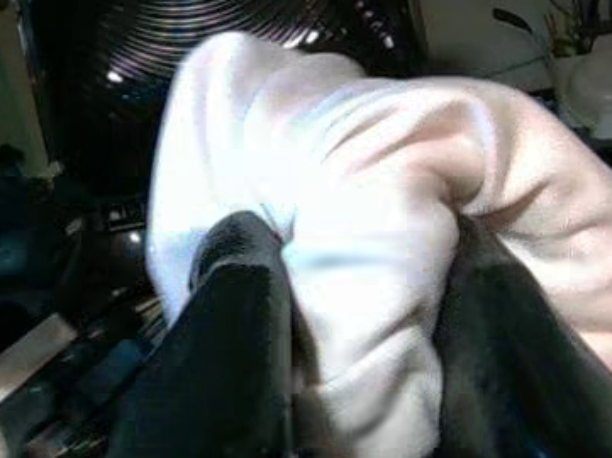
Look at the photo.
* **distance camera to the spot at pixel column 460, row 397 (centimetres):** 6.9
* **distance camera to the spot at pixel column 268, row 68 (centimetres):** 12.2
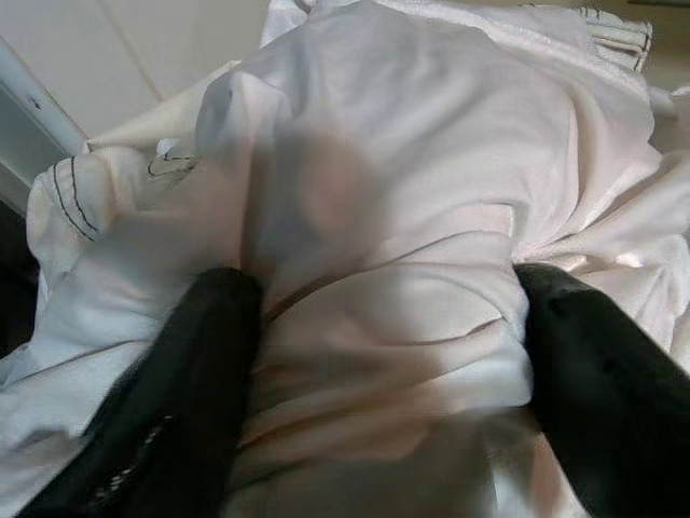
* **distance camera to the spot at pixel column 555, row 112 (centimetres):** 10.2
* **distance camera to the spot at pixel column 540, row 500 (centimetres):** 7.5
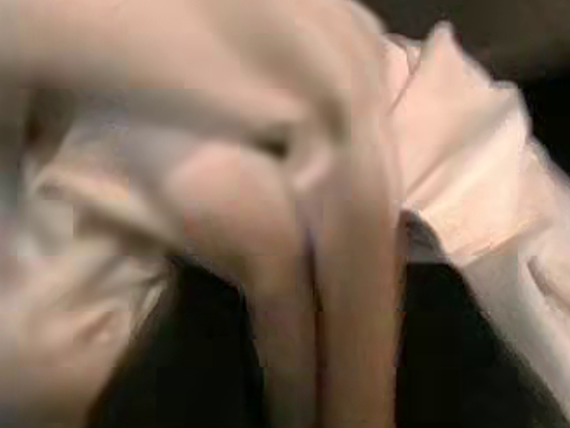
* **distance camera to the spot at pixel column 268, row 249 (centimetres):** 6.8
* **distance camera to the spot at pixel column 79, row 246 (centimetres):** 7.8
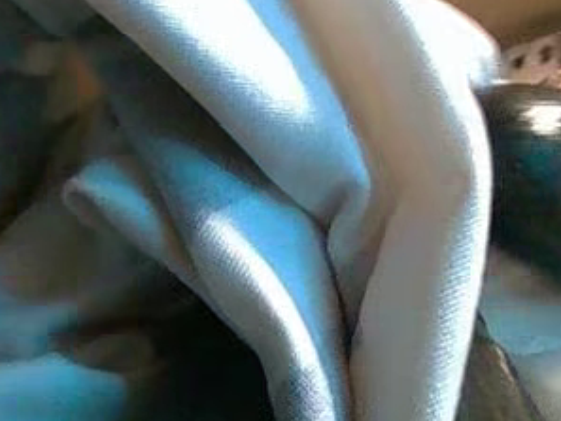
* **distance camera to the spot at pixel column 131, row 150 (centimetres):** 7.7
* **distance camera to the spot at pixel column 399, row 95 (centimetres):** 6.8
